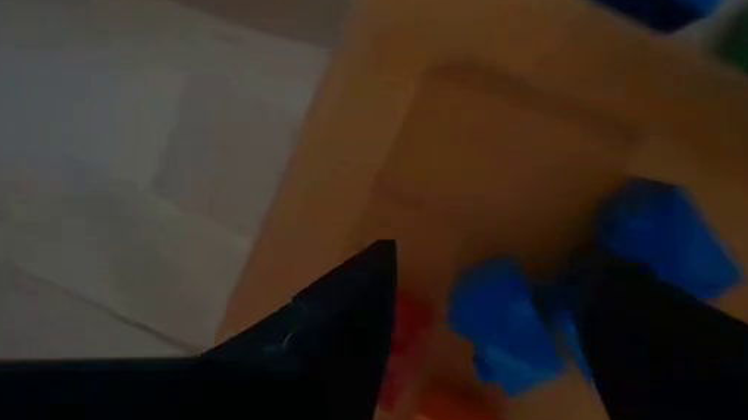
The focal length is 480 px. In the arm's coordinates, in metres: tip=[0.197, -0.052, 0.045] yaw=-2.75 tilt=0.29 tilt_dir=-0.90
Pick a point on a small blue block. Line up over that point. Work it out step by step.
Small blue block: pixel (504, 326)
Going straight down, the gripper lands at: (485, 216)
Gap right in the picture ≈ 0.005 m
Gap up in the picture ≈ -0.026 m
Picture right, in the arm's axes = (cos(yaw), sin(yaw)) = (cos(-2.75), sin(-2.75)) = (-0.924, -0.382)
Picture up, in the arm's axes = (-sin(yaw), cos(yaw)) = (0.382, -0.924)
Move = gap right × picture right + gap up × picture up = 0.005 × (-0.924, -0.382) + (-0.026) × (0.382, -0.924) = (-0.015, 0.022) m
New position = tip + move = (0.197, -0.052) + (-0.015, 0.022) = (0.182, -0.030) m
Distance to move = √((-0.015)² + 0.022²) = 0.027 m
Lined up before the move (within 0.02 m)? 0.027 ≥ 0.02, so no
